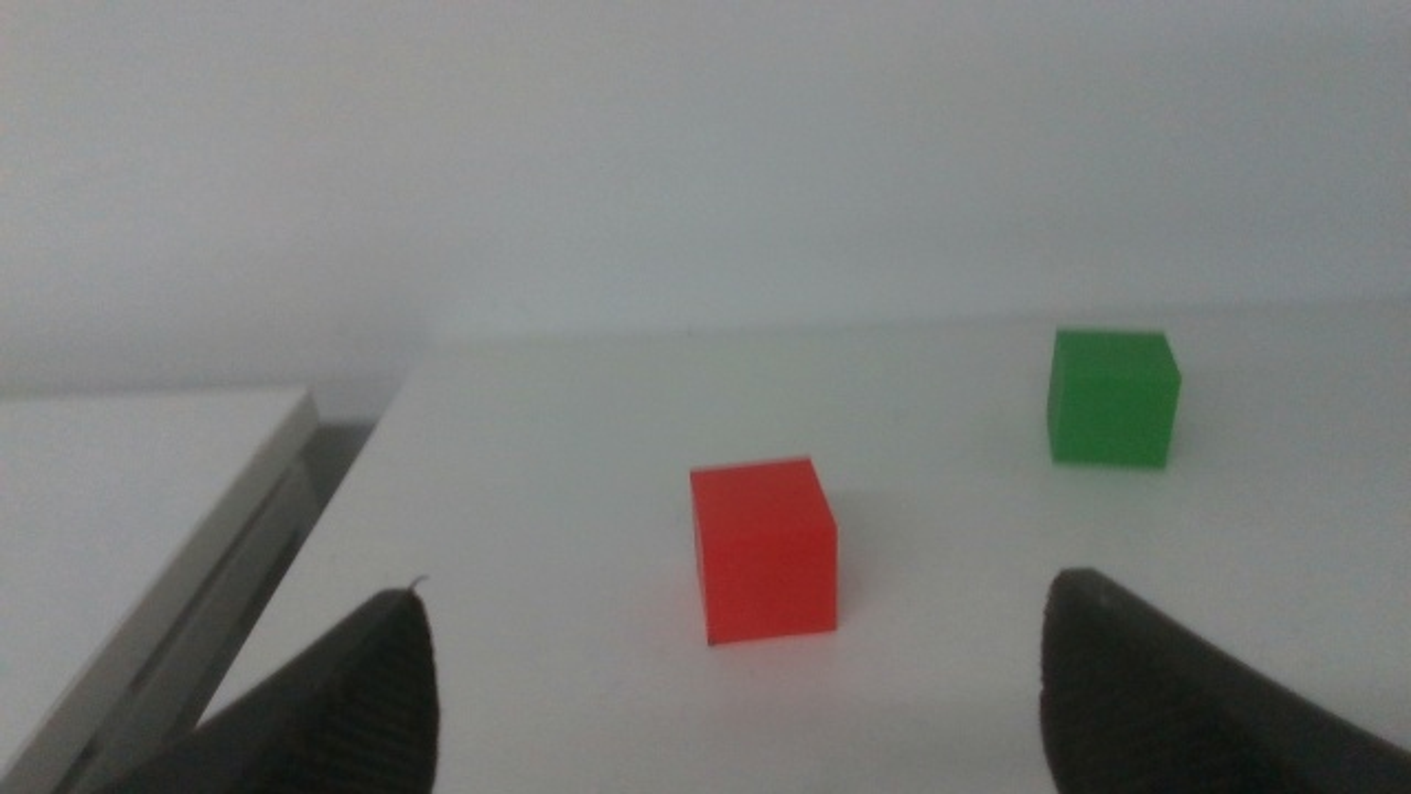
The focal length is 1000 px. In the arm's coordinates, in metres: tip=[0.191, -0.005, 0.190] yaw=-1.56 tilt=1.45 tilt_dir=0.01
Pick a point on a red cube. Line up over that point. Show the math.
Red cube: pixel (763, 548)
Going straight down, the gripper lands: below the picture
Gap right in the picture ≈ 0.012 m
Gap up in the picture ≈ 0.203 m
Picture right, in the arm's axes = (cos(yaw), sin(yaw)) = (cos(-1.56), sin(-1.56)) = (0.011, -1.000)
Picture up, in the arm's axes = (-sin(yaw), cos(yaw)) = (1.000, 0.011)
Move = gap right · picture right + gap up · picture up = 0.012 · (0.011, -1.000) + 0.203 · (1.000, 0.011) = (0.203, -0.010) m
Goal = tip + move = (0.191, -0.005) + (0.203, -0.010) = (0.394, -0.015) m
Length of the move = √(0.203² + (-0.010)²) = 0.203 m
Lined up before the move (within 0.02 m)? 0.203 ≥ 0.02, so no
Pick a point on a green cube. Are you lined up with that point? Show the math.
Green cube: pixel (1114, 398)
Going straight down, the gripper lands: below the picture
Gap right in the picture ≈ 0.179 m
Gap up in the picture ≈ 0.309 m
Picture right, in the arm's axes = (cos(yaw), sin(yaw)) = (cos(-1.56), sin(-1.56)) = (0.011, -1.000)
Picture up, in the arm's axes = (-sin(yaw), cos(yaw)) = (1.000, 0.011)
Move = gap right · picture right + gap up · picture up = 0.179 · (0.011, -1.000) + 0.309 · (1.000, 0.011) = (0.311, -0.176) m
Goal = tip + move = (0.191, -0.005) + (0.311, -0.176) = (0.502, -0.181) m
Length of the move = √(0.311² + (-0.176)²) = 0.357 m
Lined up (within 0.02 m)? 0.357 ≥ 0.02, so no
